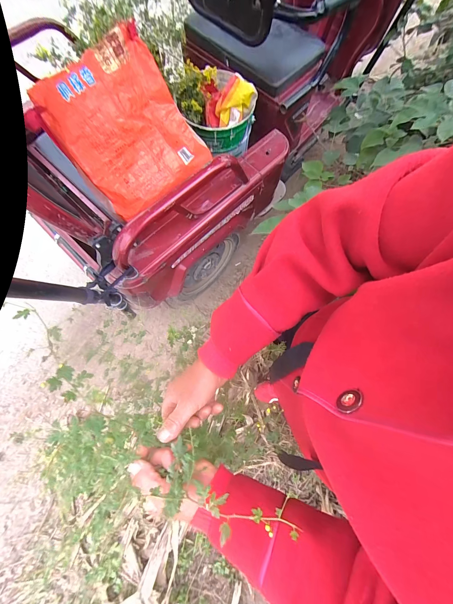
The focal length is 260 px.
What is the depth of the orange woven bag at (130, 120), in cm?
66.8
